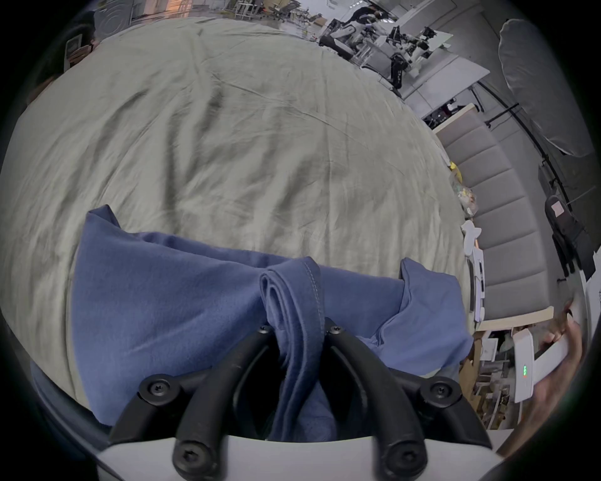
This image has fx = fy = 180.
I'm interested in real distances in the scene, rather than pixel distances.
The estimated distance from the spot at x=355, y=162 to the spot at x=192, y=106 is 8.2 in.
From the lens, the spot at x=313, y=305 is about 3.6 in away.
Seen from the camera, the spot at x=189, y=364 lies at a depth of 3.0 in.
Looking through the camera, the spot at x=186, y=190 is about 4.4 in away.
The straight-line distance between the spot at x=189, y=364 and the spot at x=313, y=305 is 3.3 in.
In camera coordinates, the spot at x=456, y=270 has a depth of 12.9 in.
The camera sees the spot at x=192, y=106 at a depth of 5.0 in.
